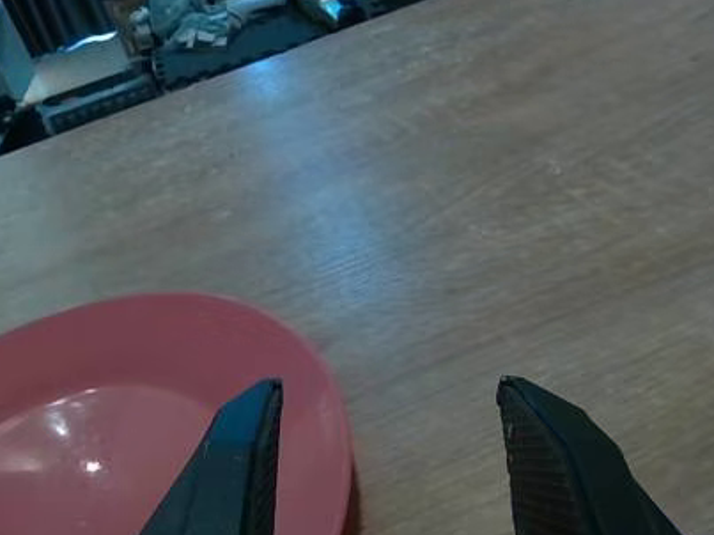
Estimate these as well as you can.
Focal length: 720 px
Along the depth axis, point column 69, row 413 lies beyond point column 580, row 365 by 4 cm.
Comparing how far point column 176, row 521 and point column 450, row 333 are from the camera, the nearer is point column 176, row 521.
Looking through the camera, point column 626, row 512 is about 7 cm away.
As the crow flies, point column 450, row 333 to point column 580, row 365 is 4 cm.
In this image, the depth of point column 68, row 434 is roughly 24 cm.
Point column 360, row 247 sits 30 cm from the camera.
